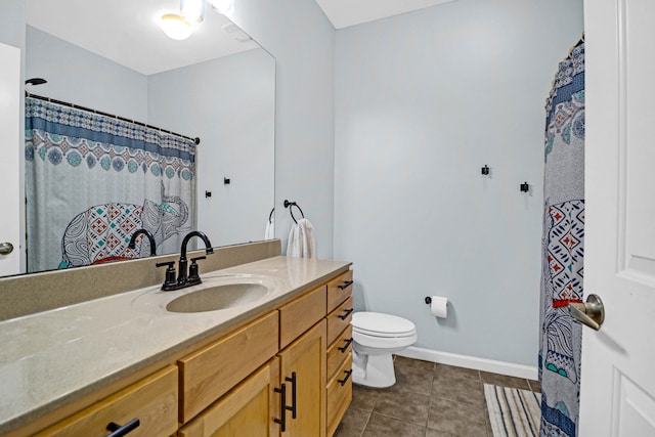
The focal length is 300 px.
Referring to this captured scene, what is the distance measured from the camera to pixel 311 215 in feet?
7.48

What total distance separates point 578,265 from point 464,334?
131 centimetres

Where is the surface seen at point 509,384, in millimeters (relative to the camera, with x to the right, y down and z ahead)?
(1219, 1113, 2020)

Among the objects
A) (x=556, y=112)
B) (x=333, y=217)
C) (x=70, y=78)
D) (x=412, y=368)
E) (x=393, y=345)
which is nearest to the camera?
(x=70, y=78)

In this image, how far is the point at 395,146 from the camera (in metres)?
2.44

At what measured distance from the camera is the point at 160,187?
3.99 feet

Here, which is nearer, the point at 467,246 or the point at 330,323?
the point at 330,323

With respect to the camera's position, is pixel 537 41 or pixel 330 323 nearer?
pixel 330 323

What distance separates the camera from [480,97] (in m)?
2.19

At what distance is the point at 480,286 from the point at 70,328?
2.29 meters

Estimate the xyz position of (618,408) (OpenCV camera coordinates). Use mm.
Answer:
(584, 381, 603)

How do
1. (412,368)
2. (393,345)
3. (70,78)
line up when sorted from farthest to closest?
(412,368)
(393,345)
(70,78)

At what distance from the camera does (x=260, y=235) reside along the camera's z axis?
5.76 ft

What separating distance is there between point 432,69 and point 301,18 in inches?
41.1

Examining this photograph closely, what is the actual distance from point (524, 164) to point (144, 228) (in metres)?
2.28

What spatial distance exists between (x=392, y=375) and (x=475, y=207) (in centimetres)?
132

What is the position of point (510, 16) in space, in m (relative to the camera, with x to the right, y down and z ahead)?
(1.28, -1.41, 2.10)

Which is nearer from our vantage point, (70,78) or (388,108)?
(70,78)

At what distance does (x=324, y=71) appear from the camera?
2494 mm

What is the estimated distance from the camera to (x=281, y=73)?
1.93 m

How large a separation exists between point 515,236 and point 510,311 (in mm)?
530

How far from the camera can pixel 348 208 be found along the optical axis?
8.56 ft

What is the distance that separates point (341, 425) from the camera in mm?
1637
